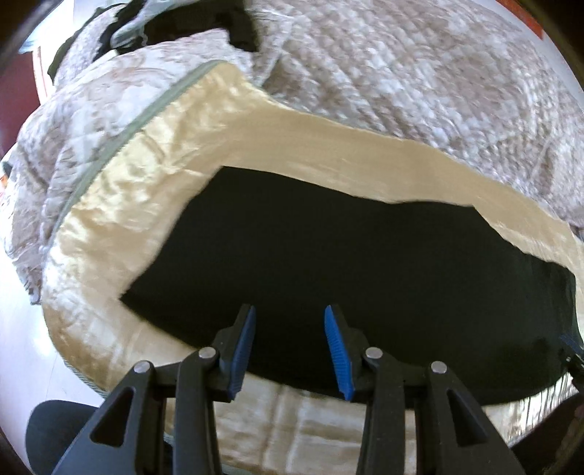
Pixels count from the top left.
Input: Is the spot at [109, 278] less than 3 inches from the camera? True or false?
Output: False.
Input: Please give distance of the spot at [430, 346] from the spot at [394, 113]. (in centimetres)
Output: 47.6 centimetres.
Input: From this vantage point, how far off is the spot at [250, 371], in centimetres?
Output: 11.7 centimetres.
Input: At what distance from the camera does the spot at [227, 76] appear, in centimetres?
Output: 26.7 centimetres.
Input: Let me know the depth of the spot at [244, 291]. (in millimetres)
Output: 148 millimetres.
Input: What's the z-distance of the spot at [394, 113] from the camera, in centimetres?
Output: 39.2 centimetres.
